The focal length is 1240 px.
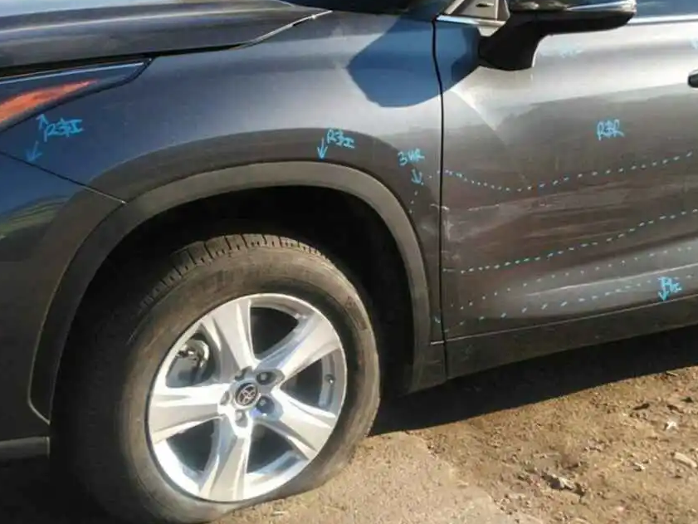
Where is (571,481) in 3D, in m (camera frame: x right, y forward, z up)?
(0.65, 3.57, -0.63)

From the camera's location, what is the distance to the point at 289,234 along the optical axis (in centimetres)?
321

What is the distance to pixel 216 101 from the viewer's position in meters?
2.94

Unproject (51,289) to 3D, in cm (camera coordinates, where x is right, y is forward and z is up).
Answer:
(-67, 282, -6)

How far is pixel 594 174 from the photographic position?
348 cm

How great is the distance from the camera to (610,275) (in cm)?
363

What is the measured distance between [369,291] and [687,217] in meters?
1.06

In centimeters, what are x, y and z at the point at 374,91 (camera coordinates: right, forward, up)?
(7, 314, 43)

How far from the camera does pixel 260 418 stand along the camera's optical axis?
321 centimetres

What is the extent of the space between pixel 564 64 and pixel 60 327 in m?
1.55

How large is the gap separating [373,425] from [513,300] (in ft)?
2.41

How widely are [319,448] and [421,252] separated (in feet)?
1.95

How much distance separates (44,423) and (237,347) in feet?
1.62

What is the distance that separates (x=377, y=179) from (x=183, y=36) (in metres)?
0.60

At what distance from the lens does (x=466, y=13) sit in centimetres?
335

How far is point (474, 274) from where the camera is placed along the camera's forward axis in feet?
11.0

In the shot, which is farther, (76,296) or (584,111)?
(584,111)

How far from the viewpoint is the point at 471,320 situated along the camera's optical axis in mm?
3421

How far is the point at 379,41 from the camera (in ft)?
10.5

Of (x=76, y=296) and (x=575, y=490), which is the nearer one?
(x=76, y=296)
